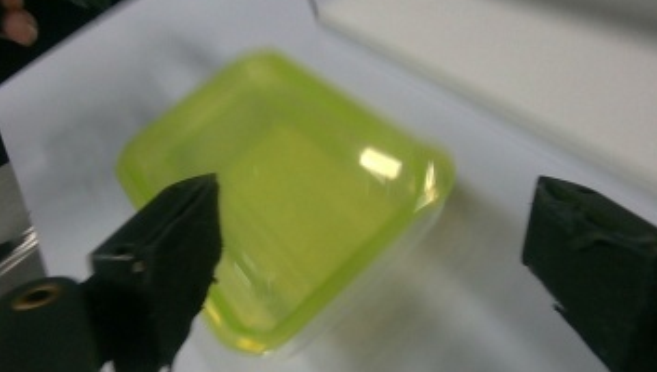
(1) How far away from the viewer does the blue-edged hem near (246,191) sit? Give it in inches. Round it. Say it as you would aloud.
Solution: not in view
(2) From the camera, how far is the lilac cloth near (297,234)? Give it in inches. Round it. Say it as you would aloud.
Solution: no lilac cloth visible
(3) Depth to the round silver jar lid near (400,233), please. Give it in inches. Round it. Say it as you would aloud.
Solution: can't see any round silver jar lid
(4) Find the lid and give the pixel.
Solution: (283,188)
